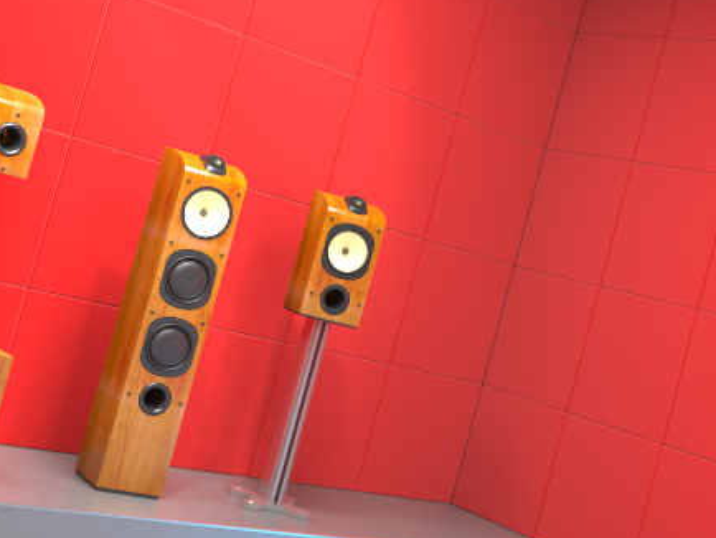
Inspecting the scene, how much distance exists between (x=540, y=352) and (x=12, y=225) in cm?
212

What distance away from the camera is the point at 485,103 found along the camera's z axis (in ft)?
18.8

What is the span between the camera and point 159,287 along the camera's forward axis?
14.6 feet

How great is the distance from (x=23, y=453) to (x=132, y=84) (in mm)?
1221

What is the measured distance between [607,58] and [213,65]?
66.2 inches

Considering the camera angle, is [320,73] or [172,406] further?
[320,73]

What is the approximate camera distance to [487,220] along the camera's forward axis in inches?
230

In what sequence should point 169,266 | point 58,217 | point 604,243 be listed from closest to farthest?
point 169,266, point 58,217, point 604,243

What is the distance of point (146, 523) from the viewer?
4232 mm

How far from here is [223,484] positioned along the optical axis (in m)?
5.10

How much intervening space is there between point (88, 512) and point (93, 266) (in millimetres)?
1029

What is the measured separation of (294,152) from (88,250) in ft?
2.73

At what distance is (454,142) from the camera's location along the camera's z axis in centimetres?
568

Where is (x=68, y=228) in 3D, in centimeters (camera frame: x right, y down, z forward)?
(-92, -13, 481)

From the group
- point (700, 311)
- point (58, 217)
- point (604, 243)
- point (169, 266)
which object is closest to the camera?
point (169, 266)

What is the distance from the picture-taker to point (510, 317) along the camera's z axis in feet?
19.4

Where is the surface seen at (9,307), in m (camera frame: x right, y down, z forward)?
(-1.08, 0.12, 4.74)

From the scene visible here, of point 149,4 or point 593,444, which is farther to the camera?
point 593,444

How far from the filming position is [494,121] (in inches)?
228

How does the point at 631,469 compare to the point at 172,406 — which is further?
the point at 631,469

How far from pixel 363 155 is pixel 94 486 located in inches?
64.7

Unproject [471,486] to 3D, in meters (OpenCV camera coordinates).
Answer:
(0.46, 0.87, 5.90)

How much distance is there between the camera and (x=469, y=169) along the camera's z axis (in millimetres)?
5747
